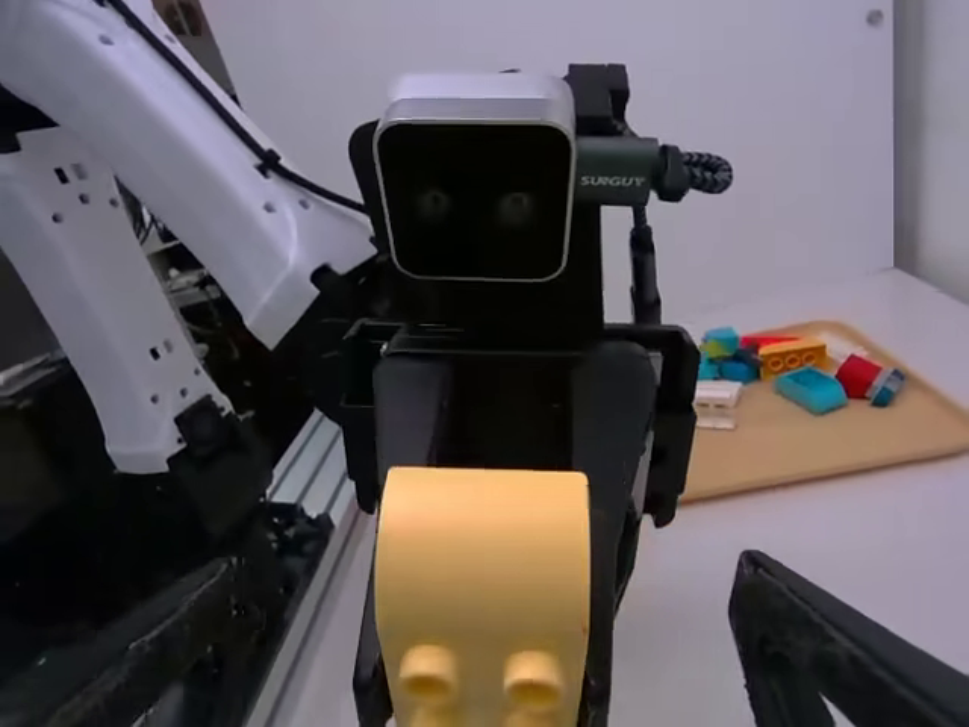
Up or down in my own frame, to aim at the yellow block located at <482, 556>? Go up.
